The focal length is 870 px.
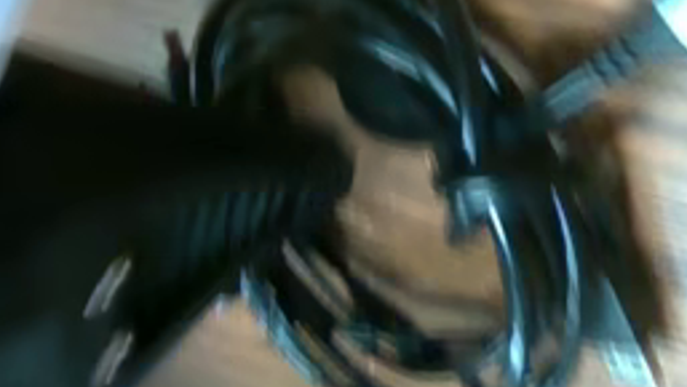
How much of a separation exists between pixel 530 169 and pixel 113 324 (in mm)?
84

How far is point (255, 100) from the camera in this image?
20.8cm

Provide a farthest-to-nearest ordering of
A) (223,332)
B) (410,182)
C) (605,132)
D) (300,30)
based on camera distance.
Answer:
(223,332) > (410,182) > (300,30) > (605,132)

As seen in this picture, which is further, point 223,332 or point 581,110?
point 223,332

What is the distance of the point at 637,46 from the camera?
15.1cm

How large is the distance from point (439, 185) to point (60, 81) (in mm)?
76

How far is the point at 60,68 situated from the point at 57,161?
2.6 centimetres

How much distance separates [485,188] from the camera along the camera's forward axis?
0.174 m

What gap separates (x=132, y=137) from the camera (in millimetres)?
160

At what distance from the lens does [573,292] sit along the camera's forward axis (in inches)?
7.17

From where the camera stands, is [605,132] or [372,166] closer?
[605,132]

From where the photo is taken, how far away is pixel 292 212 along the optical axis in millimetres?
193

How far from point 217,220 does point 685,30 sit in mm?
95

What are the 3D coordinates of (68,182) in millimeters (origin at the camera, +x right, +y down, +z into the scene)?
(-42, -2, 144)

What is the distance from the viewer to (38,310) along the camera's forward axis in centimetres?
13.4

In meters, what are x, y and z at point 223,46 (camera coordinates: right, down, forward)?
(-0.027, -0.034, 0.204)

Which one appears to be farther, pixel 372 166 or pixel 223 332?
pixel 223 332

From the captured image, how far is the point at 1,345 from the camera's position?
127 millimetres

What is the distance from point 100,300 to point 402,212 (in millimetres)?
91

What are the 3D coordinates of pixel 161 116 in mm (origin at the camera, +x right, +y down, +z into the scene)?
(-33, -15, 169)

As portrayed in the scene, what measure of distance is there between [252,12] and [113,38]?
0.095 meters

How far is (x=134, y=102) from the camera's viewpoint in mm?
168

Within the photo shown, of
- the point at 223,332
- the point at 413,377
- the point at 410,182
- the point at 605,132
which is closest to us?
the point at 605,132
